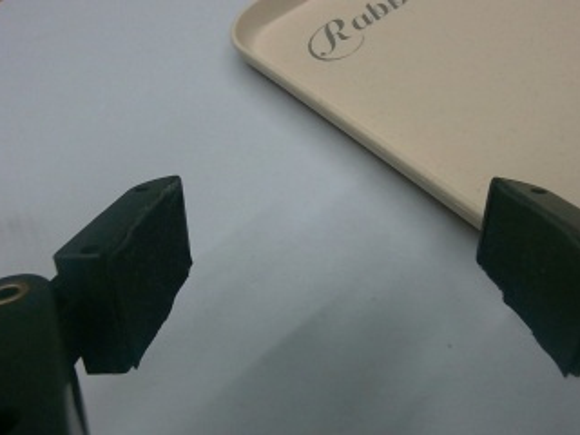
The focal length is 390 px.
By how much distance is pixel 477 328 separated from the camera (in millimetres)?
115

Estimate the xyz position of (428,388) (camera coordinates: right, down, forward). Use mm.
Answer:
(39, 48, 108)

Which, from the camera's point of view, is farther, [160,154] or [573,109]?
[160,154]

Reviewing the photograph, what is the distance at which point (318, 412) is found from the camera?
4.39 inches

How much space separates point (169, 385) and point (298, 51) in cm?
16.8

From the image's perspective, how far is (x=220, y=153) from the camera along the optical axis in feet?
0.592

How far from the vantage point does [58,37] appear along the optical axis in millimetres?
282

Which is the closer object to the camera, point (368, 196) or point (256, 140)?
point (368, 196)

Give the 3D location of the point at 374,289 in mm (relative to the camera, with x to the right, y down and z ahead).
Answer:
(28, 24, 129)

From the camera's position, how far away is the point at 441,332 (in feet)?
0.381

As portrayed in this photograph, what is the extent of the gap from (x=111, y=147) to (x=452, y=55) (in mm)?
172

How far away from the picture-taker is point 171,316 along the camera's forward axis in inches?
5.48

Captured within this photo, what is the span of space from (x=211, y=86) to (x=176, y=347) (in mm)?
138

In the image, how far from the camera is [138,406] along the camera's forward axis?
123mm

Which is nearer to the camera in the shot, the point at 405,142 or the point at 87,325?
the point at 87,325

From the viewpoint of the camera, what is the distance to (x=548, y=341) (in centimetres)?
7.8

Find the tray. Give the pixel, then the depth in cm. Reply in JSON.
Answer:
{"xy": [513, 89], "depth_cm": 16.2}
